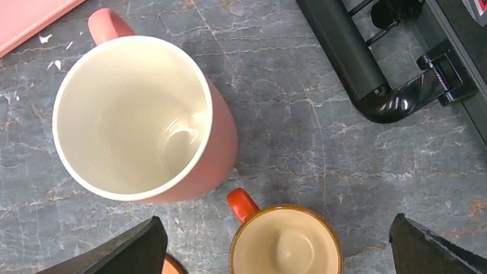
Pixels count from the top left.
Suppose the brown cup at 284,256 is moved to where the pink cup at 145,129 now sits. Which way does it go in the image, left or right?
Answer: left
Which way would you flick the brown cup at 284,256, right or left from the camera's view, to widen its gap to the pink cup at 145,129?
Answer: right
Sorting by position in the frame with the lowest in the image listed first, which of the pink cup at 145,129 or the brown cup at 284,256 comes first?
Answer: the brown cup
